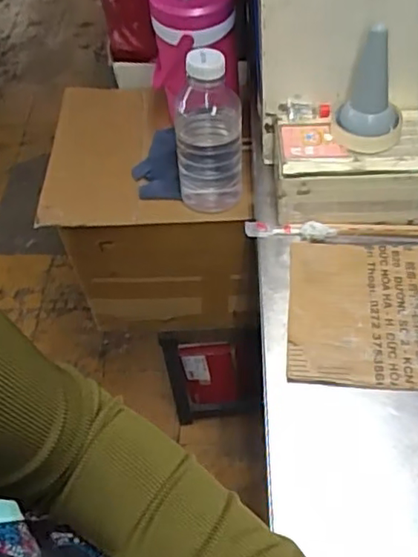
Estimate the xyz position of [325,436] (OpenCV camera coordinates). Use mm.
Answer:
(117, 157, 579)

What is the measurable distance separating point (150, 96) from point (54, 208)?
0.324 m

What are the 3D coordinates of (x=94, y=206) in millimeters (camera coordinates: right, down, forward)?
(-168, -107, 906)

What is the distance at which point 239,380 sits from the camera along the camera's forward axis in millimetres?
1354

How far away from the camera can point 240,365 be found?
4.383ft

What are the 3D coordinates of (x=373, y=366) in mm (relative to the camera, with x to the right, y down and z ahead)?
(173, 92, 611)

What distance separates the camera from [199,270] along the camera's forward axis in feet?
3.245

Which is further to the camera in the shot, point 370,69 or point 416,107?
point 416,107

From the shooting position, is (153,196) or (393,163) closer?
(393,163)

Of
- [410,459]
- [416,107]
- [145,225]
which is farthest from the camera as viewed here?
[145,225]

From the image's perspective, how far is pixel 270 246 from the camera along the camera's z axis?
2.436 ft

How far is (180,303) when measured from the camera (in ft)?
3.478

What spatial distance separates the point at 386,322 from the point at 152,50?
0.667 metres

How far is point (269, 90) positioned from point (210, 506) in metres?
0.558

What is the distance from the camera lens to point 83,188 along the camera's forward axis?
93.9 cm

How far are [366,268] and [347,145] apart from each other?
0.489 ft

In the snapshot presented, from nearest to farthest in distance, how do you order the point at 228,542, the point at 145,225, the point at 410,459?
1. the point at 228,542
2. the point at 410,459
3. the point at 145,225

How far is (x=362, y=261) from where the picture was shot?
700 millimetres

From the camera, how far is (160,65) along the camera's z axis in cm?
91.2

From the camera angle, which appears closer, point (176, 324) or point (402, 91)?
point (402, 91)

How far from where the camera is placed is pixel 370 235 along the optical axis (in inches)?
28.94

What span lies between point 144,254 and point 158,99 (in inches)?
12.31

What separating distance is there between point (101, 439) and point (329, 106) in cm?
54.2
